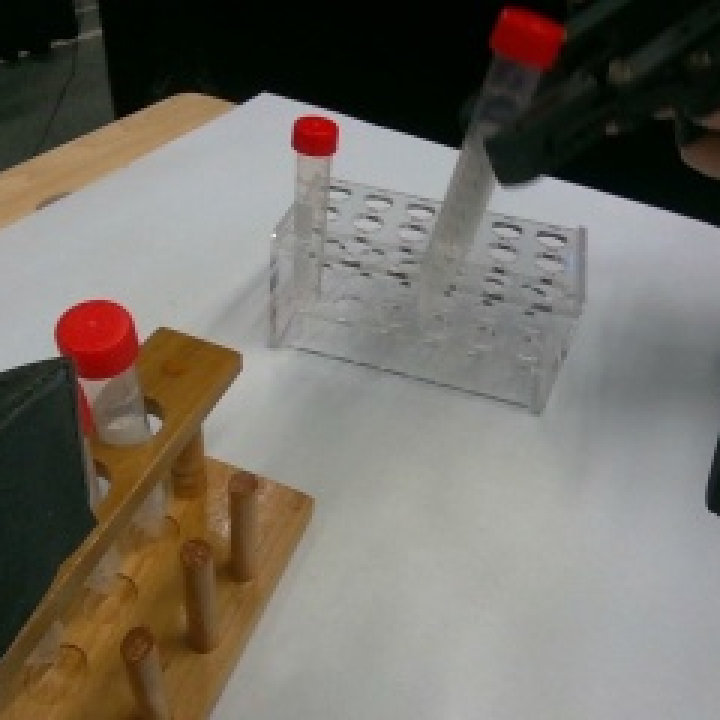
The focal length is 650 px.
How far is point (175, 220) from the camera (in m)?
0.462
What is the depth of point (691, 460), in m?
0.332
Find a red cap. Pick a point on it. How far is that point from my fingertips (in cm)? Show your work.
Where the fingertips would meet: pixel (391, 404), depth ≈ 11.4 cm
Red cap: pixel (94, 334), depth ≈ 17.3 cm
Ahead = object depth - fingertip depth = 17.3 - 11.4 = 5.9 cm
Right of the fingertips ≈ -7.4 cm
Down from the fingertips ≈ -1.5 cm
Distance = √(ahead² + right² + down²) = √(5.9² + (-7.4)² + (-1.5)²) = 9.6 cm
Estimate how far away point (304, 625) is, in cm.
25.4
